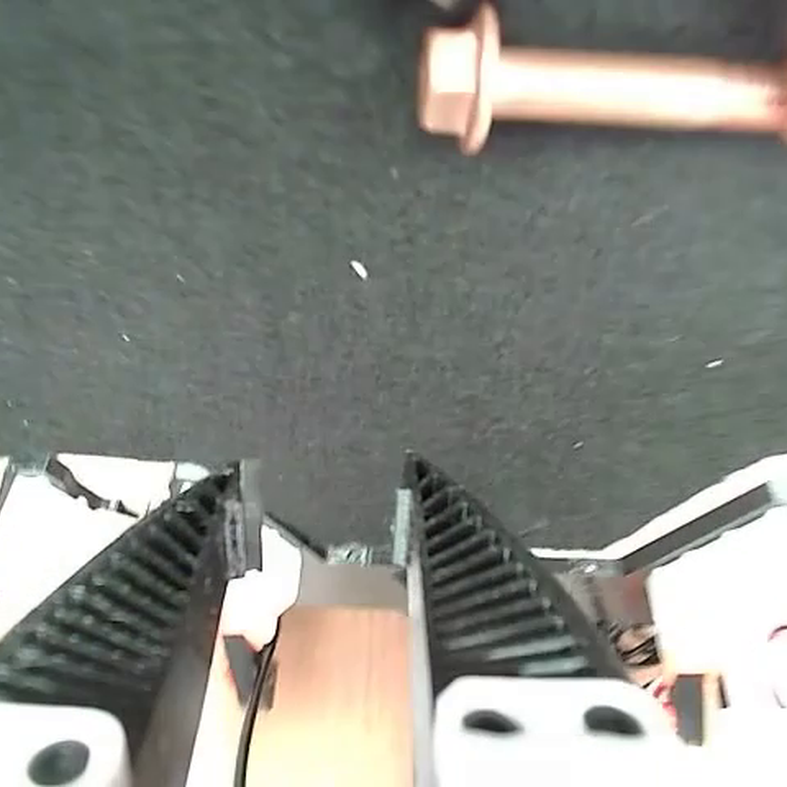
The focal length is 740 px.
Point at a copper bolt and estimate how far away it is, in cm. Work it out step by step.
Position in the image: (474, 81)
Edges: (419, 80), (780, 72)
Apparent size = √((780 - 419)² + (80 - 72)²) = 361 px
Actual size ≈ 5.5 cm
Depth = focal length × actual size / apparent size = 740 × 5.5 / 361 = 11.3 cm
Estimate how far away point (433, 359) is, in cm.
17.1
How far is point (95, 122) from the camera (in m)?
0.145
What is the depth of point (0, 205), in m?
0.165
